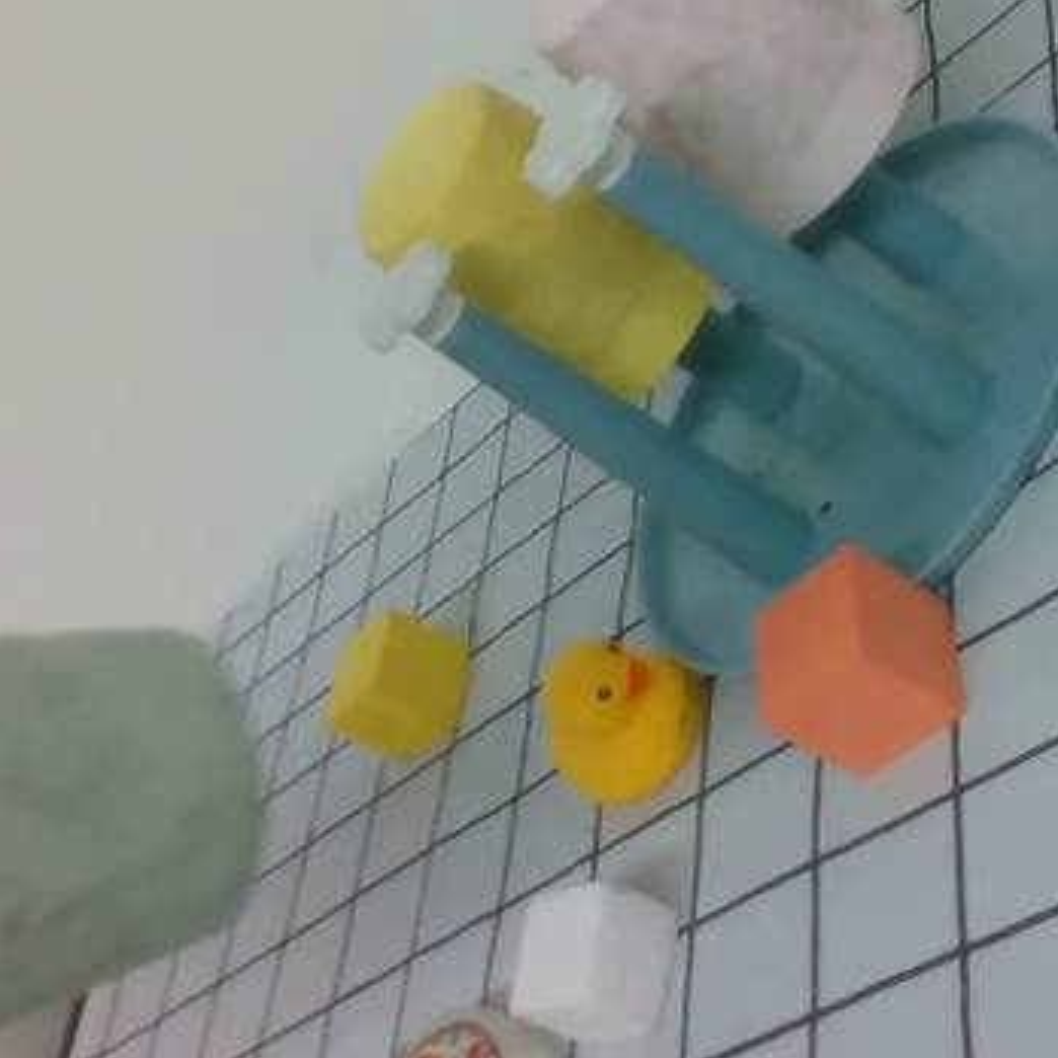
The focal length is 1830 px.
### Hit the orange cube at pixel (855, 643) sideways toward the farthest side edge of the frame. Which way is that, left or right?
left

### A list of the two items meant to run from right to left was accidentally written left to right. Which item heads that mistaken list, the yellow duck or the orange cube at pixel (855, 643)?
the yellow duck

